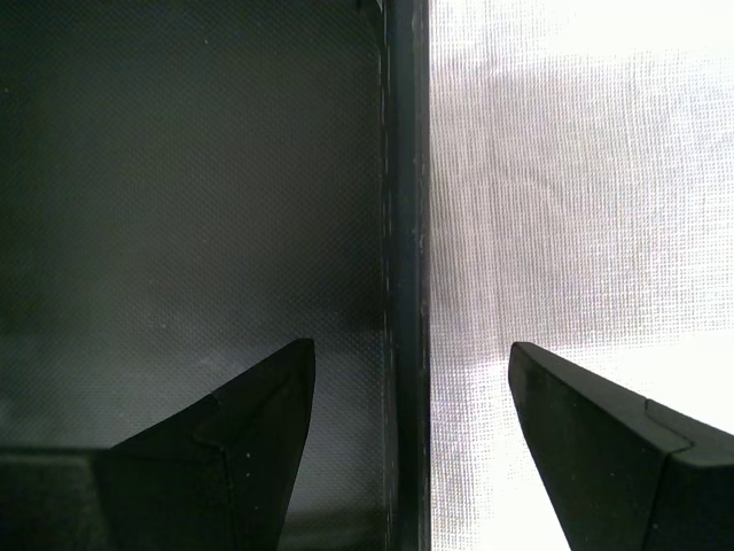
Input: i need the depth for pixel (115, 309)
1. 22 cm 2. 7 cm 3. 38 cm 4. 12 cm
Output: 4
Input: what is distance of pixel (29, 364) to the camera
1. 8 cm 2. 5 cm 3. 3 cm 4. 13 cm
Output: 4
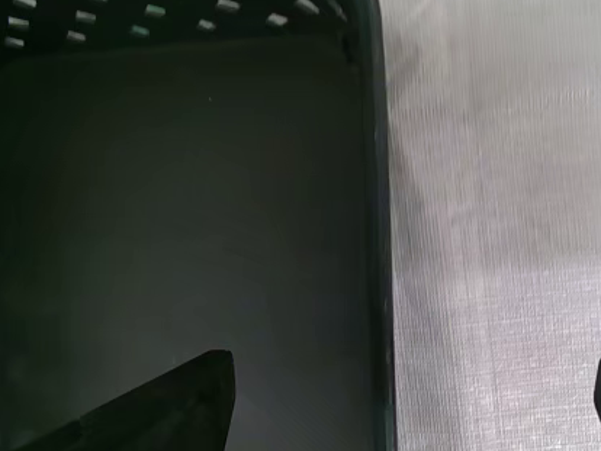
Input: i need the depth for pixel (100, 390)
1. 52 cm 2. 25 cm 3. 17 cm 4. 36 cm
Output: 3
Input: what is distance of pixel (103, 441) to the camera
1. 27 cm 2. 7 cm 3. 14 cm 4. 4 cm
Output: 2
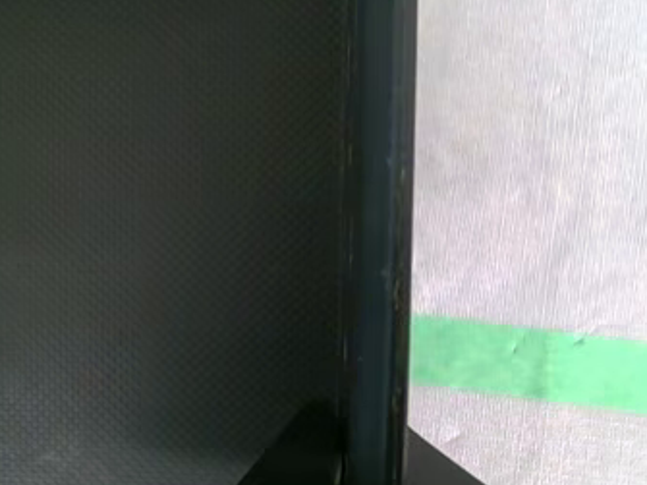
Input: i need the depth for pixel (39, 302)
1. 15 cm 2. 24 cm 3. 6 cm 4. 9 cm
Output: 1
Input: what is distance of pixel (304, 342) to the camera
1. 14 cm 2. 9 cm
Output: 1
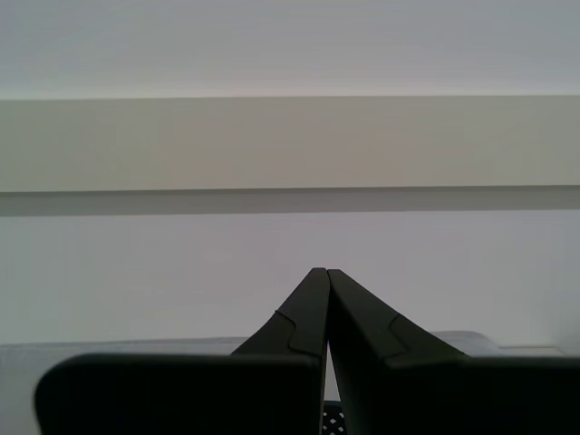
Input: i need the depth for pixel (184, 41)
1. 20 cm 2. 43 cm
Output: 2
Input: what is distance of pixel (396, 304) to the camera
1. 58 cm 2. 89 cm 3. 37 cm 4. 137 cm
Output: 1
